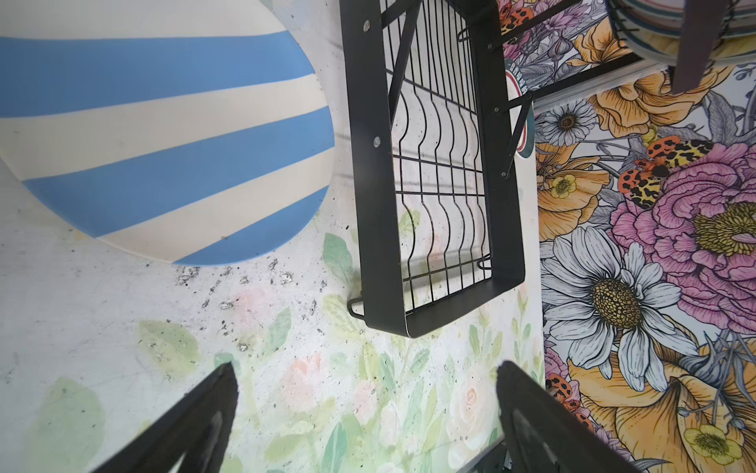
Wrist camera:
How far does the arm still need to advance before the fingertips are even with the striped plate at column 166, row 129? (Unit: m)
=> about 0.126 m
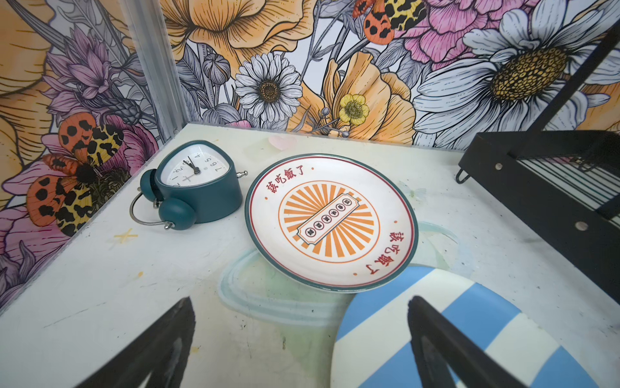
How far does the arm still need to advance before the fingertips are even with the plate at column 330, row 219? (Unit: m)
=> about 0.160 m
